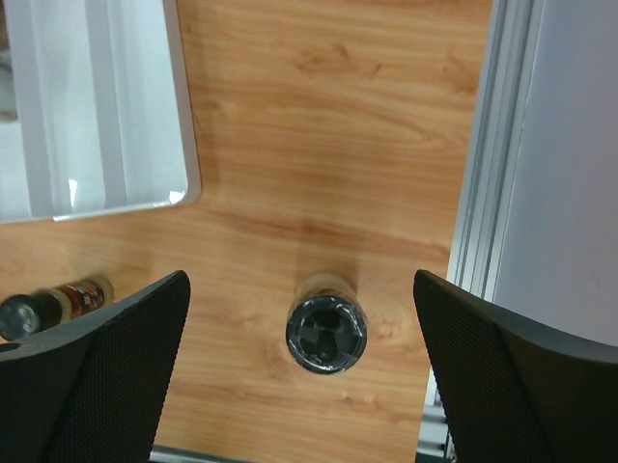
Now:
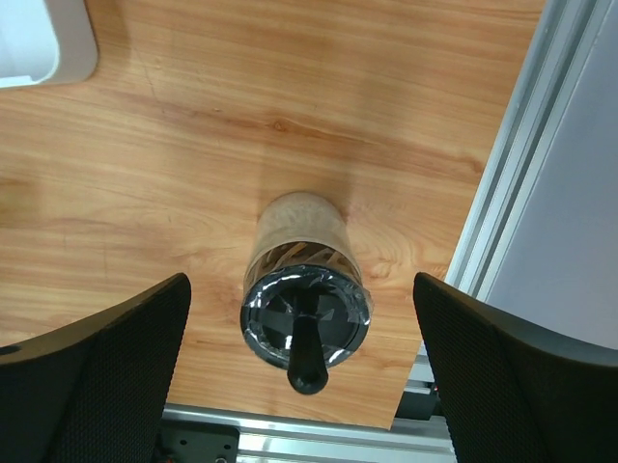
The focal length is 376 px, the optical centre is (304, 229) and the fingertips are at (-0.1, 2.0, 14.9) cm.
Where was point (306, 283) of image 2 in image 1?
[326, 306]
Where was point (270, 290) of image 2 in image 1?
[304, 312]
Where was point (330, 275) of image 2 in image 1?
[341, 302]
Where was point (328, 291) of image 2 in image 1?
[340, 314]
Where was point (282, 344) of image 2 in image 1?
[312, 352]
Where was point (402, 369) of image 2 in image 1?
[412, 423]
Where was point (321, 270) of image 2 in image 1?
[335, 299]
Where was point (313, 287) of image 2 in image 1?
[330, 310]
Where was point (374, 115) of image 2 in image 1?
[370, 220]
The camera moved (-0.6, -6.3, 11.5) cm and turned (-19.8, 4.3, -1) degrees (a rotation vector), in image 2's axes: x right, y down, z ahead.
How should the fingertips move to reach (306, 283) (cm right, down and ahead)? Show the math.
Match in image 1: (326, 306)
Lens distortion: small
With the camera's turn undone = (326, 306) rotated by (19.8, -4.3, 1) degrees = (297, 175)
Shift in y = 175 - 283 = -108 px
Pixels from centre = 175 - 229 = -54 px
Depth = (focal length · move down - pixels from centre · move ahead) / shift = (376 · (-6.3) - (-54) · 11.5) / (-108) = (-2368.8 - (-621)) / (-108) = -1747.8 / (-108) = 16.2 cm
Right of the camera = (x - centre x) · depth / focal length = (306 - 304) · 16.2 / 376 = 0.1 cm
Down from the camera = (y - centre y) · depth / focal length = (283 - 229) · 16.2 / 376 = 2.3 cm
From the fingertips = (right, down, depth) - fingertips = (0.1, 2.3, 16.2) - (-0.1, 2.0, 14.9) = (0.2, 0.3, 1.3) cm
If I closed now, would that point be between the fingertips? maybe
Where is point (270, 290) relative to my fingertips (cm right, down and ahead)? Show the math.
Match in image 1: (304, 312)
Lens distortion: small
With the camera's turn undone = (304, 312) rotated by (19.8, -4.3, 1) degrees = (275, 180)
Shift in y = 180 - 290 = -110 px
Pixels from centre = 180 - 229 = -49 px
Depth = (focal length · move down - pixels from centre · move ahead) / shift = (376 · (-6.3) - (-49) · 11.5) / (-110) = (-2368.8 - (-563.5)) / (-110) = -1805.3 / (-110) = 16.4 cm
Right of the camera = (x - centre x) · depth / focal length = (270 - 304) · 16.4 / 376 = -1.5 cm
Down from the camera = (y - centre y) · depth / focal length = (290 - 229) · 16.4 / 376 = 2.7 cm
From the fingertips = (right, down, depth) - fingertips = (-1.5, 2.7, 16.4) - (-0.1, 2.0, 14.9) = (-1.4, 0.7, 1.5) cm
If I closed now, would that point be between the fingertips? maybe
